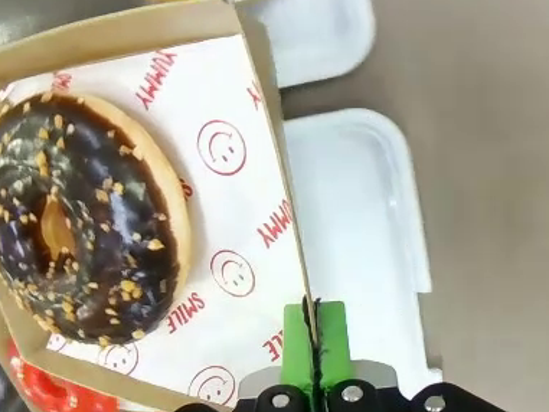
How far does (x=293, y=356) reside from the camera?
12.6 cm

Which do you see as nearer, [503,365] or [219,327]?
[219,327]

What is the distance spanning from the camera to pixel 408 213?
0.446 meters

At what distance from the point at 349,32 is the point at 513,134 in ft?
0.550

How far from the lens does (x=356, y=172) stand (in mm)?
463

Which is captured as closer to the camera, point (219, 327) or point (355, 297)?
point (219, 327)

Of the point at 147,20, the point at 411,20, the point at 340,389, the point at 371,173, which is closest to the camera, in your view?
the point at 340,389

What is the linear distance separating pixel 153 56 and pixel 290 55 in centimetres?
29.9

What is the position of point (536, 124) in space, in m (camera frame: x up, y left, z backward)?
(0.068, -0.227, -0.409)

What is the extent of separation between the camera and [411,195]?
0.439m

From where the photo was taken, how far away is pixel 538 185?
1.408 ft

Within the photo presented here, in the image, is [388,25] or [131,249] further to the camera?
[388,25]

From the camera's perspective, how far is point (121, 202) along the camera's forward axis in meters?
0.143

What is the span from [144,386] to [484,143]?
14.08 inches

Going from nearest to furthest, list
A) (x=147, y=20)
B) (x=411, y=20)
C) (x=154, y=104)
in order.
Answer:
(x=147, y=20) < (x=154, y=104) < (x=411, y=20)

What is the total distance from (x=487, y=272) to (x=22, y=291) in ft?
1.401

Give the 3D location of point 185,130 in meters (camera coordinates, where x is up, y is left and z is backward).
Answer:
(0.022, 0.026, -0.150)

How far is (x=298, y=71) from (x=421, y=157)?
13.3 cm

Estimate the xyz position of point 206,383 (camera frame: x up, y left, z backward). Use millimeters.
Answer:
(-63, 24, -177)

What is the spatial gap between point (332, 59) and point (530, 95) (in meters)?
0.174

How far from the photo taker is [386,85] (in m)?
0.435

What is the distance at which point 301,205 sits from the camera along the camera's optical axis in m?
0.489

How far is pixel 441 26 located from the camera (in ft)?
1.318
